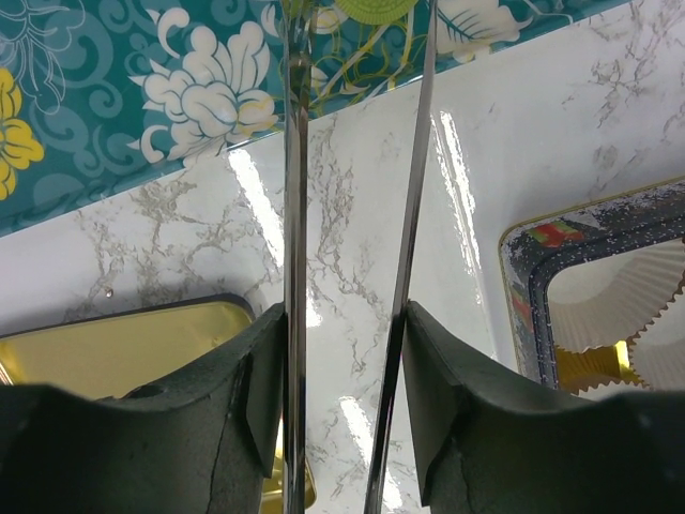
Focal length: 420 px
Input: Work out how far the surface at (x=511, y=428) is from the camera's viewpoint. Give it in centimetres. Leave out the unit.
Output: 4.9
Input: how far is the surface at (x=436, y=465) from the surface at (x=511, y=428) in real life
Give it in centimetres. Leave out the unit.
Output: 4.7
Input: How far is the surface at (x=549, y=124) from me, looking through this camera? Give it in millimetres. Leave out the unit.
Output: 210
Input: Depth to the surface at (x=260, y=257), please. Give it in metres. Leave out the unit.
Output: 0.234
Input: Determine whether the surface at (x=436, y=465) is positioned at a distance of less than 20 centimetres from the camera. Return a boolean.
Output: true
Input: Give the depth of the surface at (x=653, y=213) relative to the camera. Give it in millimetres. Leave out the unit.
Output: 194
